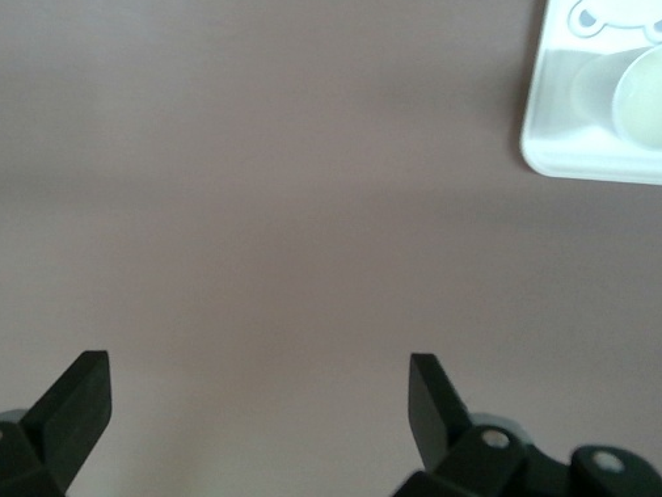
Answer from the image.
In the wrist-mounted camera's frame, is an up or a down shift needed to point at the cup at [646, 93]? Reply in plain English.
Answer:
Judging by the wrist camera, the tool tip reaches alignment with the cup at [646, 93] by moving up.
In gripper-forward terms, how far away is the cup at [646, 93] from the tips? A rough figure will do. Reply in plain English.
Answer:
The remaining forward travel before the fingers are even with the cup at [646, 93] is 22 cm.
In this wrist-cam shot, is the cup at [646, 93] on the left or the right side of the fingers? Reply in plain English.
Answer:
The cup at [646, 93] lies to the gripper's right.
